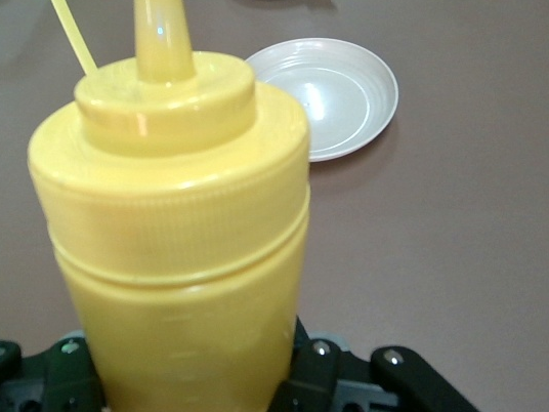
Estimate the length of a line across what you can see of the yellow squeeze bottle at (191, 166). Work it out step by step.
Physical size ≈ 4.7 cm
Edges: (30, 166), (307, 166)
Apparent size = 307 - 30 = 277 px
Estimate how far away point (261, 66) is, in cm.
50.6
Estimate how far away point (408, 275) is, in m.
0.334
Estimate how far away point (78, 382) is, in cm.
9.5
